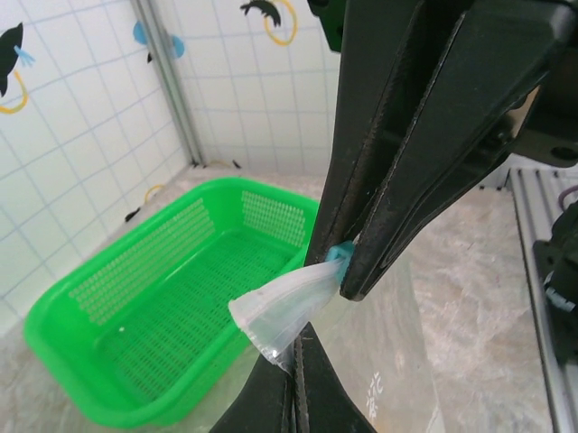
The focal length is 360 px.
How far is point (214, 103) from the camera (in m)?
0.836
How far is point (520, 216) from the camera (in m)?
0.583
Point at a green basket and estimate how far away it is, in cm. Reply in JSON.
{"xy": [135, 333], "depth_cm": 50.2}
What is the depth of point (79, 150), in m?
0.650
